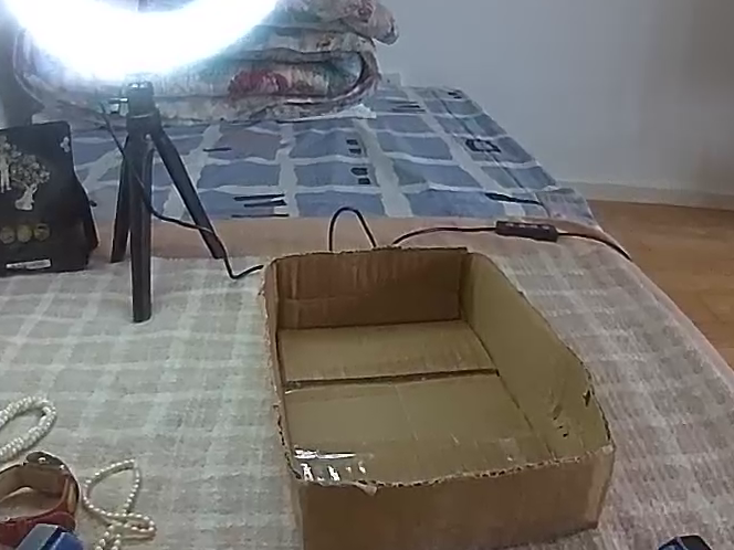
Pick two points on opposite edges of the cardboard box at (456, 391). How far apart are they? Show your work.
Real span ~ 19.3 cm
Edges: (279, 420), (585, 371)
Span in the image = sqrt((585 - 279)**2 + (420 - 371)**2) = 310 px
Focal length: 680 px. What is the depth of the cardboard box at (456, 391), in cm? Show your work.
Depth = focal length * real span / span in the image = 680 * 19.3 / 310 = 42.3 cm
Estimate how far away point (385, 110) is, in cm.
142.0
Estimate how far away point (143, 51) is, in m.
0.508
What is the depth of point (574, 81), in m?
1.737
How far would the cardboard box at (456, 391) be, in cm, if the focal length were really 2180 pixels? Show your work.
Depth = focal length * real span / span in the image = 2180 * 19.3 / 310 = 135.7 cm
